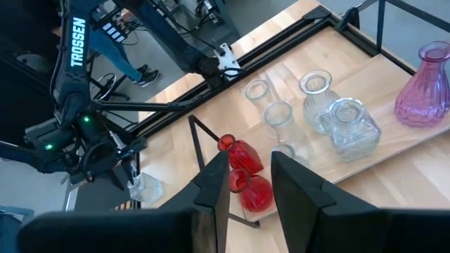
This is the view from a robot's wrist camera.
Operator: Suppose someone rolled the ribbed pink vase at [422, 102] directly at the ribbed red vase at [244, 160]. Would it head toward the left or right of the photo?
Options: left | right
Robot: left
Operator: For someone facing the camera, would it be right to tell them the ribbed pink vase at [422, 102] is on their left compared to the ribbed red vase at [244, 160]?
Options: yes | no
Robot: yes
